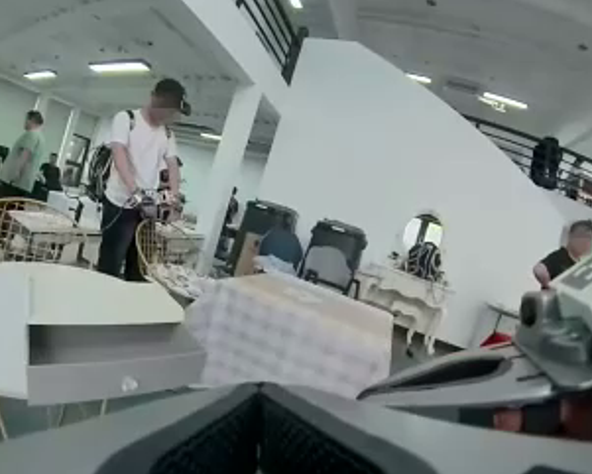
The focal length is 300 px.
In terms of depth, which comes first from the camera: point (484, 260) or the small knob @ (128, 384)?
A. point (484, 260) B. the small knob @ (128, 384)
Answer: B. the small knob @ (128, 384)
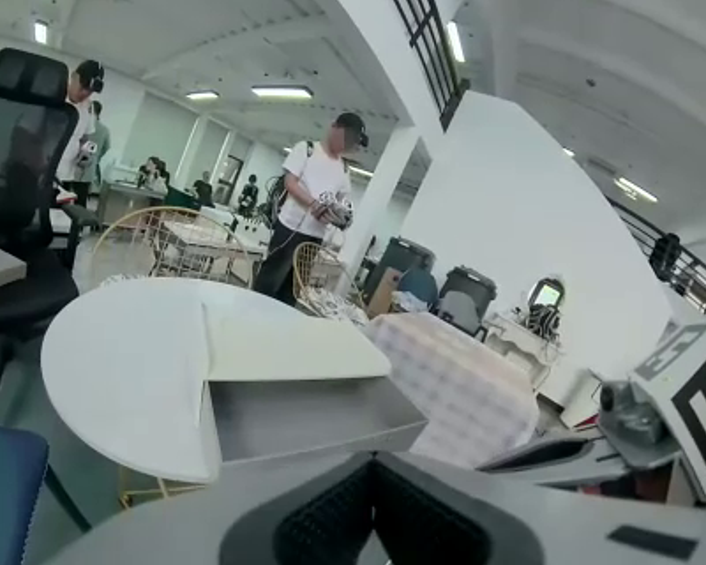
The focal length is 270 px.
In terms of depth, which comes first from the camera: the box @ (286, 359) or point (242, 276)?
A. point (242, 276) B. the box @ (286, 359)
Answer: B. the box @ (286, 359)
